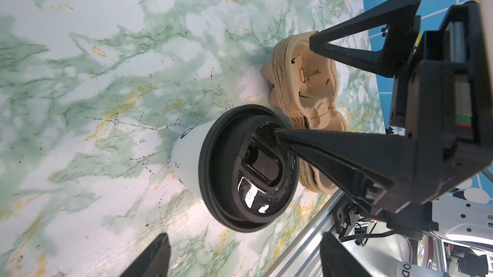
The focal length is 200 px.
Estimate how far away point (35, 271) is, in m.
0.159
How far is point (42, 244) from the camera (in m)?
0.162
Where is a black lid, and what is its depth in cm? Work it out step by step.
Pixel: (248, 171)
Edges: (224, 113), (267, 224)
Span in the image = √((267 − 224)² + (224 − 113)²) = 119 px
Real span ≈ 8.3 cm
Distance from the camera = focal length × real span ÷ span in the image = 200 × 8.3 ÷ 119 = 13.9 cm
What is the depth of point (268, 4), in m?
0.335
